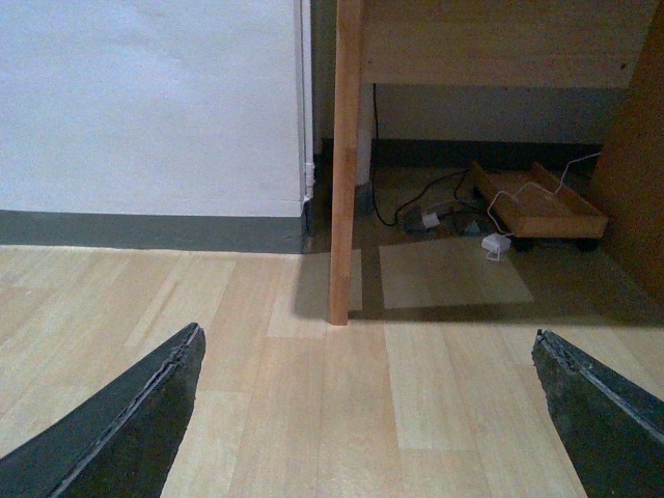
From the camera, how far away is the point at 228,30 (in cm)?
86.5

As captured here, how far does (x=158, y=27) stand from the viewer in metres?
0.85

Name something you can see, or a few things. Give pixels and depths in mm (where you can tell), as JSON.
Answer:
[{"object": "desk leg", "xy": [342, 167], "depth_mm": 722}, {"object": "white wall", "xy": [146, 104]}]

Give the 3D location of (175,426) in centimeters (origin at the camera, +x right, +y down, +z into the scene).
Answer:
(-3.3, 3.6, 8.6)

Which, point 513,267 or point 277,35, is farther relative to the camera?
point 513,267

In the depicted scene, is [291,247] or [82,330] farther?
[291,247]

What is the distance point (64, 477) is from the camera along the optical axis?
5.8 cm

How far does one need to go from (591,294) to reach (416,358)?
0.51m

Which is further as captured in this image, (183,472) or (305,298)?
(305,298)

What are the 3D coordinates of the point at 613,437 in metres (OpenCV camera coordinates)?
(0.052, 0.034, 0.076)

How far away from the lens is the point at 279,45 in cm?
88.9

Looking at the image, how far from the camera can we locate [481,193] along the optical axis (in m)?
1.43

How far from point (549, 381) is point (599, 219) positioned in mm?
1236

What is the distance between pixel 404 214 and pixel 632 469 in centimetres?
128.3

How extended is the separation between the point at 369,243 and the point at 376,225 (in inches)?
4.49

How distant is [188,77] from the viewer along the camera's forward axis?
91.5cm

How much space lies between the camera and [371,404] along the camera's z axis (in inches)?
28.29

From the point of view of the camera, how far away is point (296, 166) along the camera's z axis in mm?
1055
